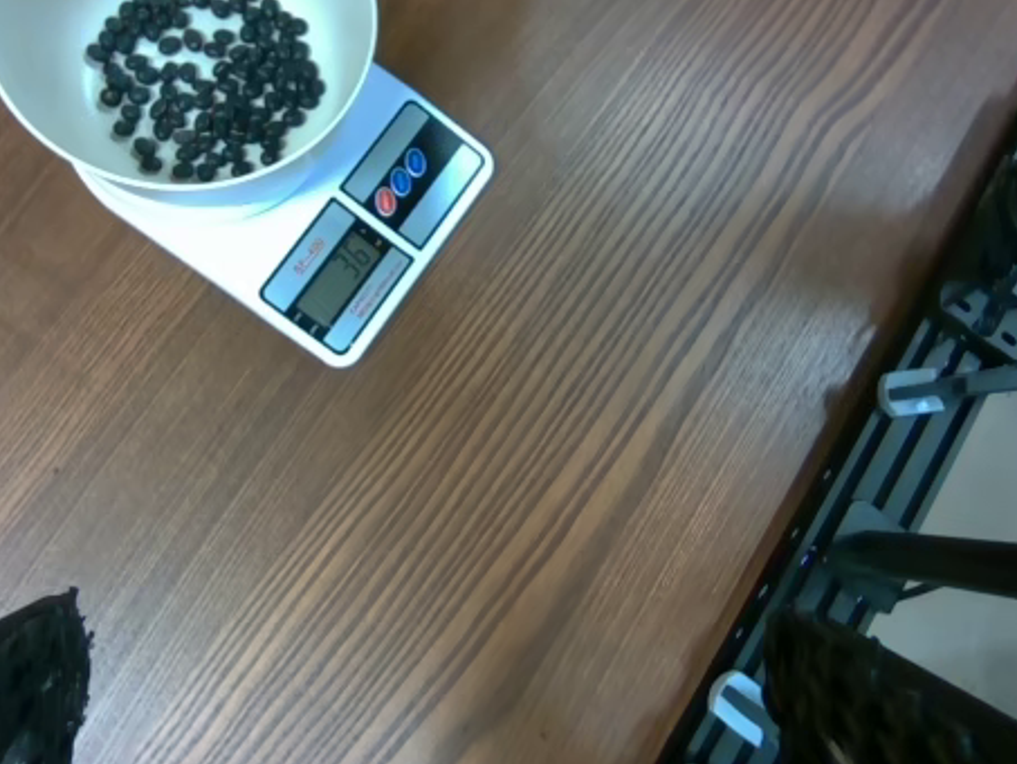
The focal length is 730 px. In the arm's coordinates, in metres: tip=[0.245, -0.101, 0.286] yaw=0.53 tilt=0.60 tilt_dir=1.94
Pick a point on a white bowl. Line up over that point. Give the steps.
White bowl: at (43, 12)
Spot straight below the gripper: (380, 522)
Gap right in the picture ~ -0.161 m
Gap up in the picture ~ 0.234 m
Picture right, in the arm's axes = (cos(yaw), sin(yaw)) = (cos(0.53), sin(0.53)) = (0.863, 0.506)
Picture up, in the arm's axes = (-sin(yaw), cos(yaw)) = (-0.506, 0.863)
Move = gap right * picture right + gap up * picture up = -0.161 * (0.863, 0.506) + 0.234 * (-0.506, 0.863) = (-0.257, 0.120) m
Goal = tip + move = (0.245, -0.101) + (-0.257, 0.120) = (-0.012, 0.019) m
Distance to move = sqrt((-0.257)**2 + 0.120**2) = 0.284 m
Lined up already (within 0.02 m)? 0.284 >= 0.02, so no
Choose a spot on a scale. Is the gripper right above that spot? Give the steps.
Scale: at (322, 259)
Spot straight below the gripper: (380, 522)
Gap right in the picture ~ -0.033 m
Gap up in the picture ~ 0.138 m
Picture right, in the arm's axes = (cos(yaw), sin(yaw)) = (cos(0.53), sin(0.53)) = (0.863, 0.506)
Picture up, in the arm's axes = (-sin(yaw), cos(yaw)) = (-0.506, 0.863)
Move = gap right * picture right + gap up * picture up = -0.033 * (0.863, 0.506) + 0.138 * (-0.506, 0.863) = (-0.098, 0.102) m
Goal = tip + move = (0.245, -0.101) + (-0.098, 0.102) = (0.147, 0.001) m
Distance to move = sqrt((-0.098)**2 + 0.102**2) = 0.141 m
Lined up (within 0.02 m)? 0.141 >= 0.02, so no
